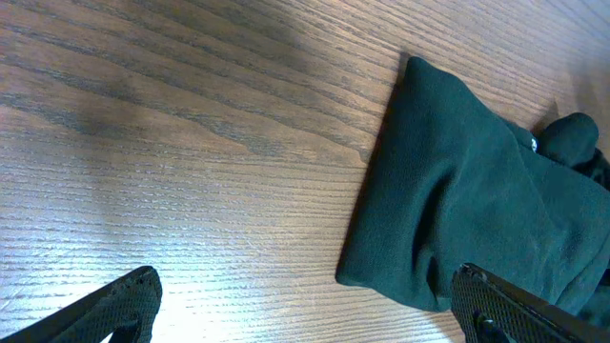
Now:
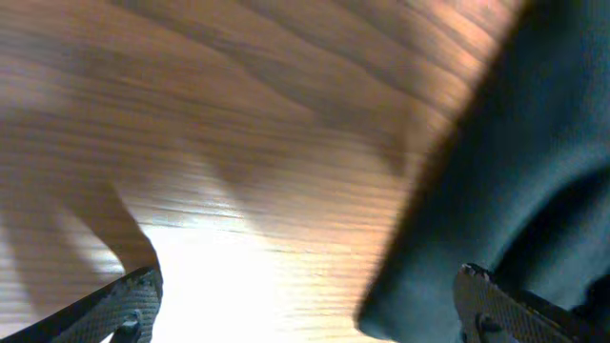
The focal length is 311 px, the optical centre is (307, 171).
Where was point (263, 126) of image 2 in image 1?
[218, 157]
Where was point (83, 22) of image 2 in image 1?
[119, 114]
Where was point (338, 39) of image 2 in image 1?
[255, 105]
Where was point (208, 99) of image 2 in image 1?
[185, 145]
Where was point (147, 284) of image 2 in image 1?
on the gripper
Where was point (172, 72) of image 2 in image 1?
[165, 133]
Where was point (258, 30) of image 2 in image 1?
[209, 106]
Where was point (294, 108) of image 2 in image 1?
[235, 145]
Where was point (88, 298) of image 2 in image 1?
on the gripper
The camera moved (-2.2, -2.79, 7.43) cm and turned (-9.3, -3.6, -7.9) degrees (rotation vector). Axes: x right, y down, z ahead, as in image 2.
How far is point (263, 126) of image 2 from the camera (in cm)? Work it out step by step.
Match in image 1: (218, 157)
Lens distortion: small
Corrected for the turn = (218, 157) rotated by (9.3, 3.6, 7.9) degrees = (243, 95)
Shift in y = 95 - 126 = -31 px
Pixels from centre = 95 - 171 = -76 px
Depth = (focal length · move down - pixels from centre · move ahead) / shift = (311 · (-2.79) - (-76) · 7.43) / (-31) = (-867.69 - (-564.68)) / (-31) = -303.01 / (-31) = 9.8 cm
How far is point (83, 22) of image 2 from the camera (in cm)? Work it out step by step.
Match in image 1: (119, 114)
Lens distortion: small
Corrected for the turn = (119, 114) rotated by (9.3, 3.6, 7.9) degrees = (149, 38)
Shift in x = 149 - 83 = 66 px
Pixels from centre = 149 - 307 = -158 px
Depth = (focal length · move right - pixels from centre · move ahead) / shift = (311 · (-2.2) - (-158) · 7.43) / 66 = (-684.2 - (-1173.94)) / 66 = 489.74 / 66 = 7.4 cm
